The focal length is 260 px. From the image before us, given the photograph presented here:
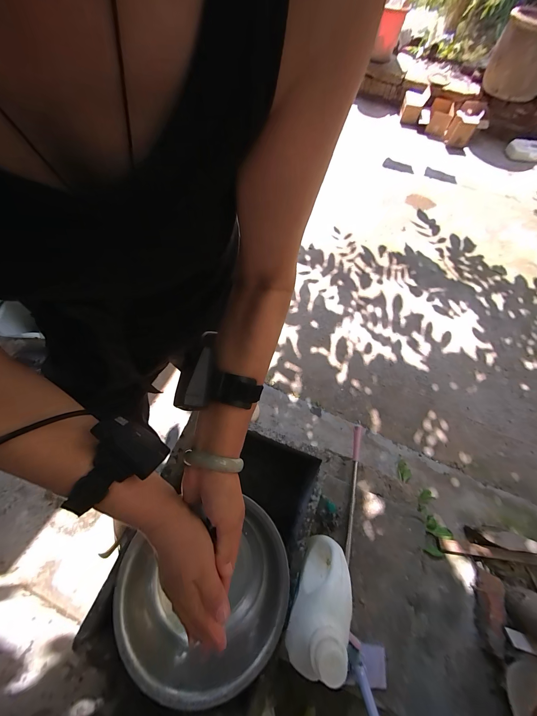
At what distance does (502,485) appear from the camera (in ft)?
4.143

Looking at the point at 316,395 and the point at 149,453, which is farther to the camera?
the point at 316,395

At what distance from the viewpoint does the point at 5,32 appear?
0.355ft

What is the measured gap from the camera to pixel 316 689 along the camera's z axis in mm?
762

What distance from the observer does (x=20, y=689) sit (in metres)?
0.588

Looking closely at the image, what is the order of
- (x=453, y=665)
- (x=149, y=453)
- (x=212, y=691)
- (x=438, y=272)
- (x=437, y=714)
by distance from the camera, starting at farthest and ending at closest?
(x=438, y=272)
(x=453, y=665)
(x=437, y=714)
(x=212, y=691)
(x=149, y=453)

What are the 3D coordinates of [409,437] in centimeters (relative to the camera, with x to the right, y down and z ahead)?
(74.4, 41.6, 135.6)

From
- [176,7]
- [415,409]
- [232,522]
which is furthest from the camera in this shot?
[415,409]

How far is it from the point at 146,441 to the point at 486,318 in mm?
2256

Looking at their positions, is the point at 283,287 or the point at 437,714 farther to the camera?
the point at 437,714

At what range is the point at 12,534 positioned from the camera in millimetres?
954

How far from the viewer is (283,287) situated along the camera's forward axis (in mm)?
308

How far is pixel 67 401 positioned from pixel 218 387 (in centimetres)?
15.7

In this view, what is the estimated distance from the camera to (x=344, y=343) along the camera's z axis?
5.178ft

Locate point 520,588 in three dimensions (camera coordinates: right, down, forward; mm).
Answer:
(1001, 916, 1024)

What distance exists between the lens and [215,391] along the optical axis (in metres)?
0.301

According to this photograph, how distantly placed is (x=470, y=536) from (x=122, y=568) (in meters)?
1.338

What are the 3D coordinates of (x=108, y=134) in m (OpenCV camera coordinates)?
(-0.095, -0.133, 0.153)

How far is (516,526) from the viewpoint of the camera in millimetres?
1147

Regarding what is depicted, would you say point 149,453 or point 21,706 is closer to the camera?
point 149,453

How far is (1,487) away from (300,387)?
1.367 m

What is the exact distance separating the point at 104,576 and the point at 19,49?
1332 mm

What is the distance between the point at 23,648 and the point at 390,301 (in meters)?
2.155
